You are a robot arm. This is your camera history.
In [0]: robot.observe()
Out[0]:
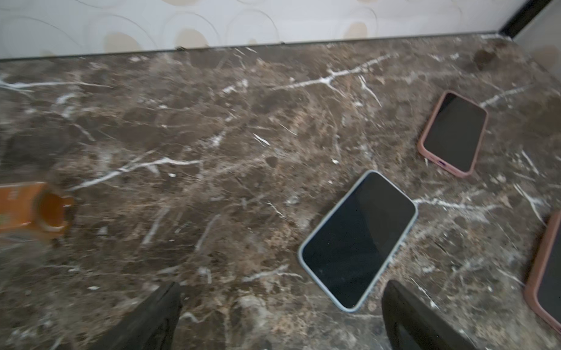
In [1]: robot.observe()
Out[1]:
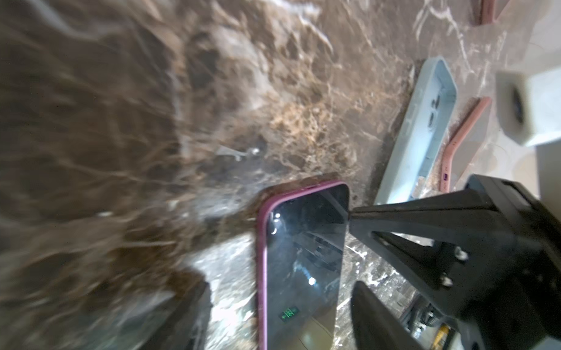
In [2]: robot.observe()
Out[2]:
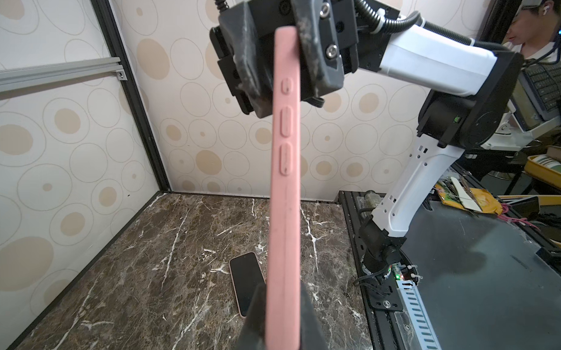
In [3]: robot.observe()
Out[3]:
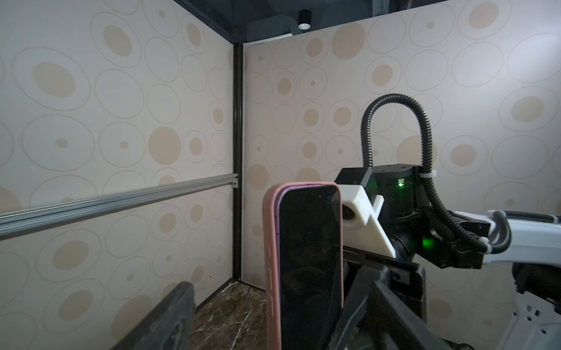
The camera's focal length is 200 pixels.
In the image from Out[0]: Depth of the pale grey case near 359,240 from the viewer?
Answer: Approximately 0.224 m
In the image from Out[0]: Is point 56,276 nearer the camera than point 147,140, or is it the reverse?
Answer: Point 56,276
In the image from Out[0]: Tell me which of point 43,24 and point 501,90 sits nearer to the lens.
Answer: Point 43,24
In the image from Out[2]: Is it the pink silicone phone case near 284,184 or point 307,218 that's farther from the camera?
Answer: Point 307,218
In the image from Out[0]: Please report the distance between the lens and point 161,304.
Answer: Approximately 0.080 m
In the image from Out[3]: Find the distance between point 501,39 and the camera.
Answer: Approximately 0.527 m
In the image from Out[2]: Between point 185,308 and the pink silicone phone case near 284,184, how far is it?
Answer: Approximately 0.522 m
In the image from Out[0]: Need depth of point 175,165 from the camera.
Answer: Approximately 0.250 m
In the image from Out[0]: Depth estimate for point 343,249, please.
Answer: Approximately 0.217 m
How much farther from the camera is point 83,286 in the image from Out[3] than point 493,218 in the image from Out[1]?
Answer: 0.350 m
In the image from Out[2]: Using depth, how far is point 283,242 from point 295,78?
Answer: Approximately 0.059 m
